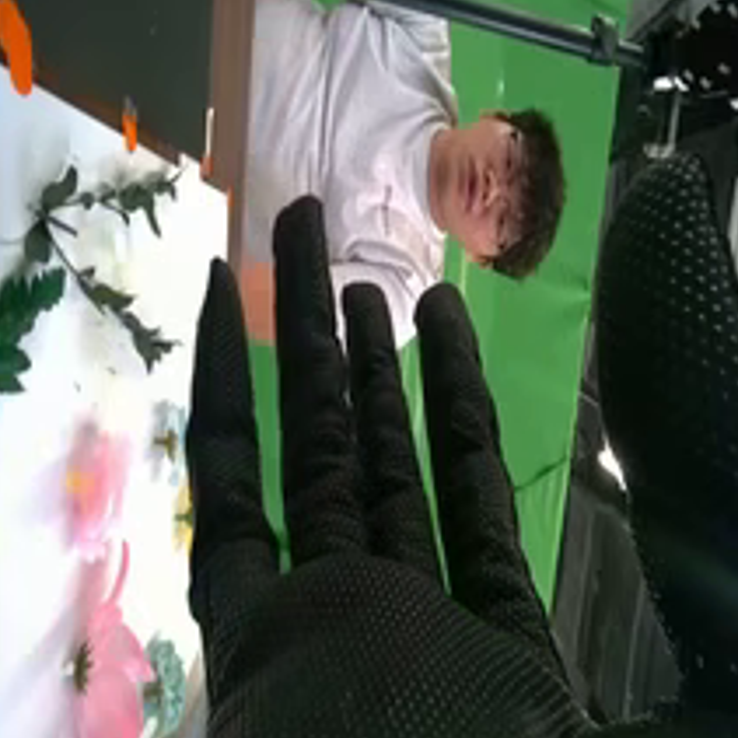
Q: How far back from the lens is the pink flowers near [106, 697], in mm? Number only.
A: 227
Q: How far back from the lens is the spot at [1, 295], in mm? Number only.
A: 171
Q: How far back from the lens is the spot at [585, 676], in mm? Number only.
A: 2671
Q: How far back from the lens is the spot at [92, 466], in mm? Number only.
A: 236
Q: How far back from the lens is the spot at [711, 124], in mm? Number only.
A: 2404
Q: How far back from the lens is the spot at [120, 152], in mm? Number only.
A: 246
